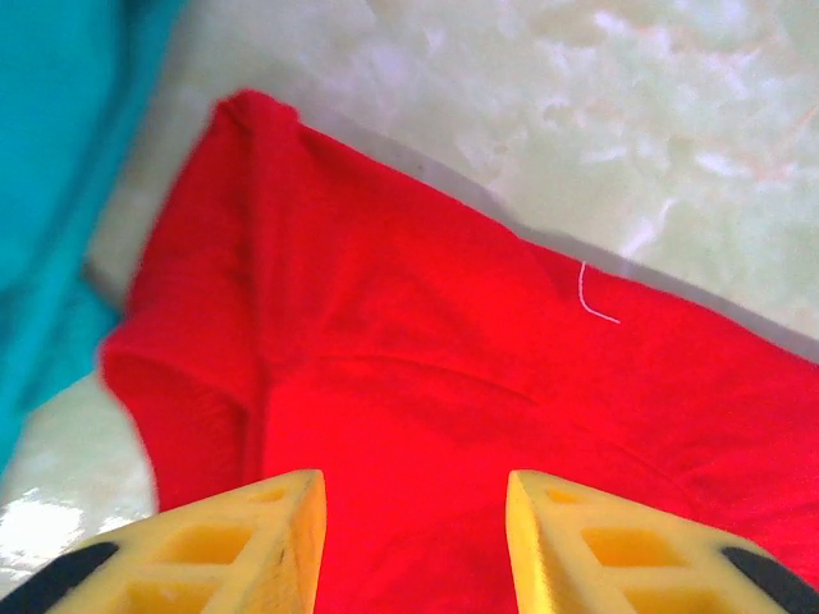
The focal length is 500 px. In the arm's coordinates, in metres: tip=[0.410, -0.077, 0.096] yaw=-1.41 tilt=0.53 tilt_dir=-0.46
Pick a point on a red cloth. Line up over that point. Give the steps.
Red cloth: pixel (337, 320)
Going straight down, the gripper lands at: (350, 387)
Error right in the picture ≈ -0.004 m
Error up in the picture ≈ 0.021 m
Picture right, in the arm's axes = (cos(yaw), sin(yaw)) = (cos(-1.41), sin(-1.41)) = (0.160, -0.987)
Picture up, in the arm's axes = (-sin(yaw), cos(yaw)) = (0.987, 0.160)
Move = error right × picture right + error up × picture up = -0.004 × (0.160, -0.987) + 0.021 × (0.987, 0.160) = (0.020, 0.007) m
New position = tip + move = (0.410, -0.077) + (0.020, 0.007) = (0.430, -0.070) m
Distance to move = √(0.020² + 0.007²) = 0.021 m
Lined up before moving (within 0.02 m)? 0.021 ≥ 0.02, so no
